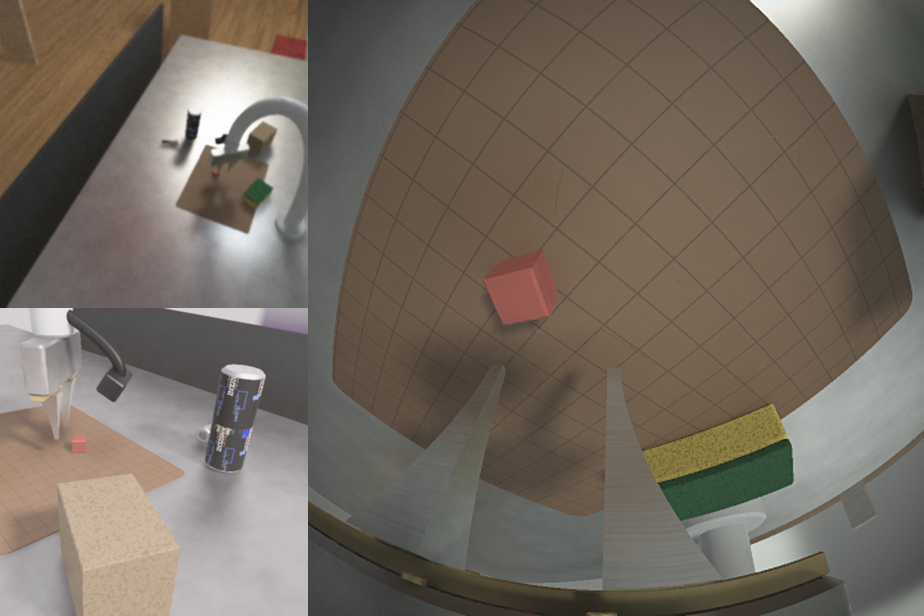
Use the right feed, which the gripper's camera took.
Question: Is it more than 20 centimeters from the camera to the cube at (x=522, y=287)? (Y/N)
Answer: N

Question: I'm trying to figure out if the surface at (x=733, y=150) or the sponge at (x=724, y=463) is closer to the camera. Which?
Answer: The surface at (x=733, y=150) is closest.

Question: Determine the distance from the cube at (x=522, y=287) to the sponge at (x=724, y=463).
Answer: Somewhere around 12.7 centimeters.

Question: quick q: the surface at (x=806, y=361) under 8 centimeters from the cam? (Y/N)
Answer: N

